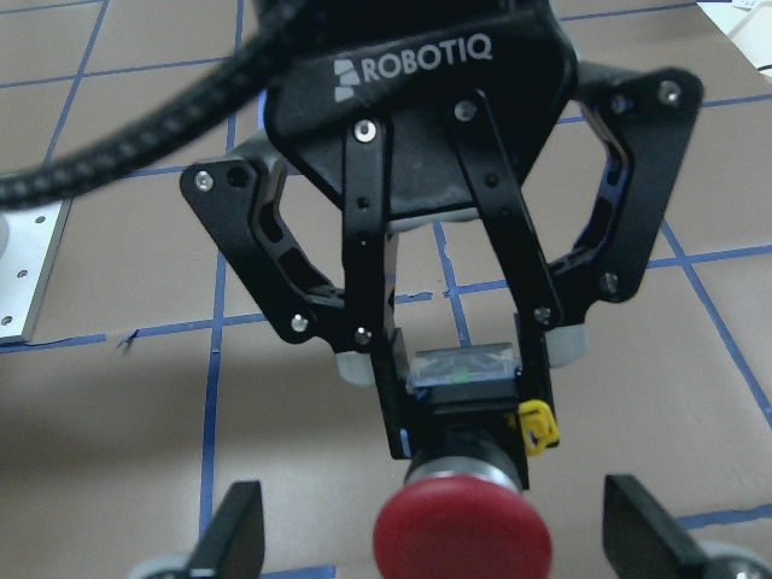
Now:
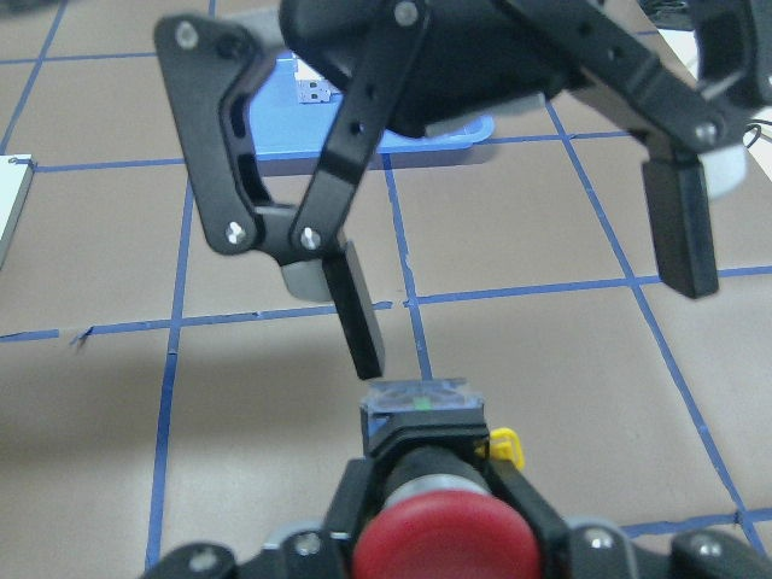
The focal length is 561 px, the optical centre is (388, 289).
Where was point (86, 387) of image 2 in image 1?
[133, 389]
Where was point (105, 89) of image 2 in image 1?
[141, 100]
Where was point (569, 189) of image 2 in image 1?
hidden
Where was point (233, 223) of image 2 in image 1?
moved
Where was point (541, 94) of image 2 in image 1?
moved
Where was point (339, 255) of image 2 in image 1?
moved
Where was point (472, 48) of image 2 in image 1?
moved
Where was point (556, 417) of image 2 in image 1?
[609, 404]
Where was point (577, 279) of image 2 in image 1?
hidden
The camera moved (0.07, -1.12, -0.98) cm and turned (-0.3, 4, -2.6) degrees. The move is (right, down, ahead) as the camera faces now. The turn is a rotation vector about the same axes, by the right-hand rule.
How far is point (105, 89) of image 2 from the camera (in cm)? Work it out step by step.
Match in image 1: (141, 100)
Lens distortion: small
With the camera's turn undone = (141, 100) rotated by (0.3, -4, 2.6) degrees = (102, 78)
Shift in y = 78 - 89 = -11 px
Pixels from centre = 78 - 289 = -211 px
Depth = (focal length * move down - pixels from centre * move ahead) / shift = (561 * (-1.12) - (-211) * (-0.98)) / (-11) = (-628.32 - 206.78) / (-11) = -835.1 / (-11) = 75.9 cm
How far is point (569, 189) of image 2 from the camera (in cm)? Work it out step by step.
Match in image 1: hidden, so can't triangulate
Estimated depth: about 68.2 cm
